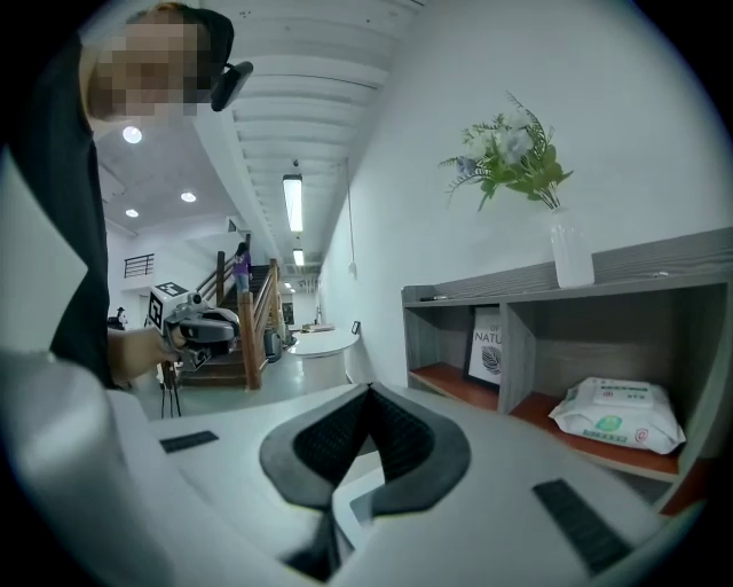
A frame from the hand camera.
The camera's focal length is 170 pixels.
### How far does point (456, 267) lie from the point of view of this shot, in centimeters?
47.8 cm.

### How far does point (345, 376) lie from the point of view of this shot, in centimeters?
109.9 cm.

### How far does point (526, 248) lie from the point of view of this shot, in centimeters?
28.1 cm.

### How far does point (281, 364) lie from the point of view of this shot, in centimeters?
300.0 cm.

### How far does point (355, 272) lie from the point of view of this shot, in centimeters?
150.1 cm.

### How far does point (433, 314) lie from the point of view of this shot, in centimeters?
55.2 cm.

